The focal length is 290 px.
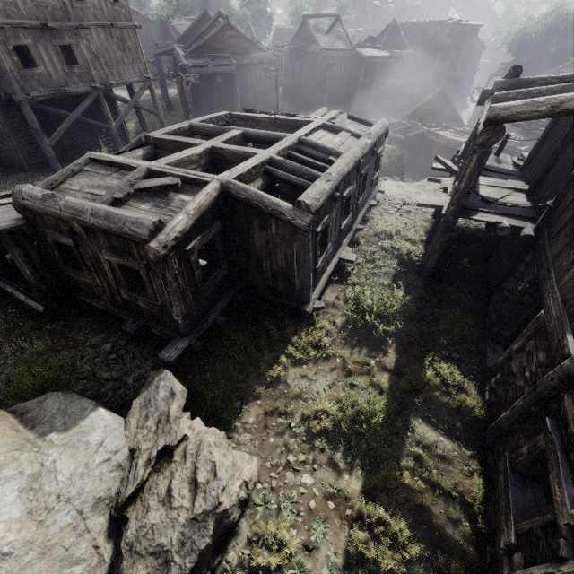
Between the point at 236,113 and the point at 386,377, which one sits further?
the point at 236,113

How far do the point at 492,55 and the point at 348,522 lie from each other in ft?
349

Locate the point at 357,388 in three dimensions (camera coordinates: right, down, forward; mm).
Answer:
(1630, 2357, 6645)

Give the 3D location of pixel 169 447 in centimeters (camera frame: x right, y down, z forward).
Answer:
(-199, 270, 484)

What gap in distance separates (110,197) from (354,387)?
24.3 feet

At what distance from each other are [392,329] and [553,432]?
4.10m

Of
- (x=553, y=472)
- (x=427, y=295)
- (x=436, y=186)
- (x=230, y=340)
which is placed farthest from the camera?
(x=436, y=186)

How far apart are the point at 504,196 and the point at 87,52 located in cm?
2316

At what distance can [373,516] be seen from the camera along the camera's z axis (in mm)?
5055

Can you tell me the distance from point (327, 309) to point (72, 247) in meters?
7.05

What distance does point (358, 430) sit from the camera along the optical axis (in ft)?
19.7

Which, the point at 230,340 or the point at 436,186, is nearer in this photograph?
the point at 230,340

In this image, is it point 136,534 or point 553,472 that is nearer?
point 553,472

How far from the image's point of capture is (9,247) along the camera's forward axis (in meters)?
7.50

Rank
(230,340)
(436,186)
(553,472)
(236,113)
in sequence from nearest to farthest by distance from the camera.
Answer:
(553,472) → (230,340) → (236,113) → (436,186)

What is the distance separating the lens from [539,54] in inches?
1620

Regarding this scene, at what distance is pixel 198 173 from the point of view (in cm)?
716

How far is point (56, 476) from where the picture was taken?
14.6ft

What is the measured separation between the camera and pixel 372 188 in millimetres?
13594

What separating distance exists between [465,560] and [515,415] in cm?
243

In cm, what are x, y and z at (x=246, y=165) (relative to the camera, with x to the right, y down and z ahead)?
(-110, -329, 776)

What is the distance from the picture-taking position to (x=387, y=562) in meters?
4.61

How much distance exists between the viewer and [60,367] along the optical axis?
7281mm
